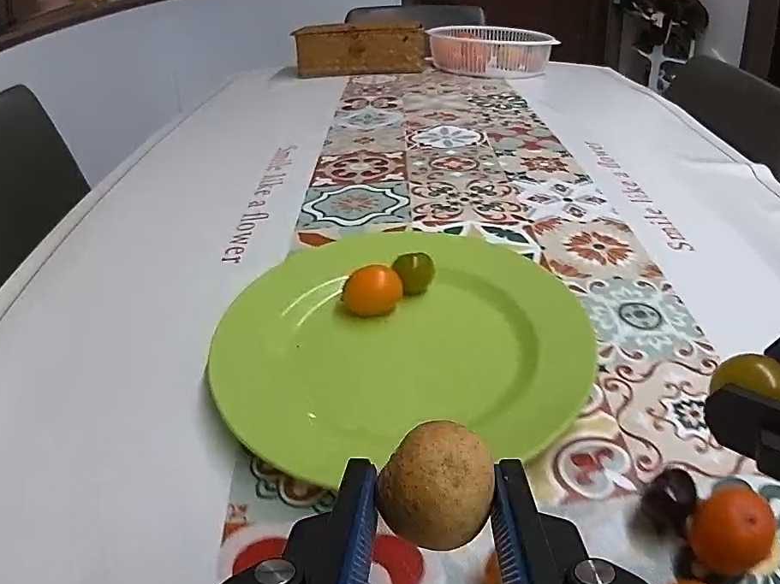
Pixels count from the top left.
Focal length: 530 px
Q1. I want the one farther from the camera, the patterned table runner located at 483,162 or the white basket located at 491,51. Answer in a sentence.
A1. Comparing how far the patterned table runner located at 483,162 and the white basket located at 491,51 are from the camera, the farther is the white basket.

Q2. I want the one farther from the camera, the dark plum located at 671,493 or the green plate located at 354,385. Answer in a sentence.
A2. Comparing how far the dark plum located at 671,493 and the green plate located at 354,385 are from the camera, the farther is the green plate.

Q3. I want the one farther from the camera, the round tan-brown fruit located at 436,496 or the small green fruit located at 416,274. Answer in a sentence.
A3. Comparing how far the round tan-brown fruit located at 436,496 and the small green fruit located at 416,274 are from the camera, the farther is the small green fruit.

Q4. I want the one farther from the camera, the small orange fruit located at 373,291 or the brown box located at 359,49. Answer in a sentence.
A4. Comparing how far the small orange fruit located at 373,291 and the brown box located at 359,49 are from the camera, the farther is the brown box.

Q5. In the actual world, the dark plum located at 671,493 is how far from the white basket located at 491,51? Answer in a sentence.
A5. From the dark plum located at 671,493 to the white basket located at 491,51 it is 36.0in.

